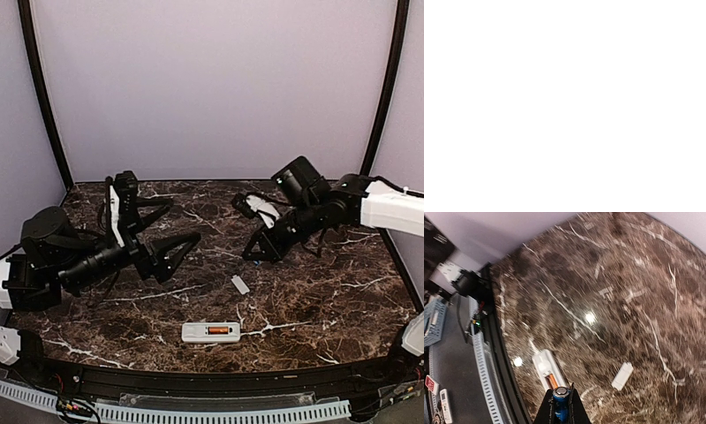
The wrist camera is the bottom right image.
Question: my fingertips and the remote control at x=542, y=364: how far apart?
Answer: Estimated at 25.0 cm.

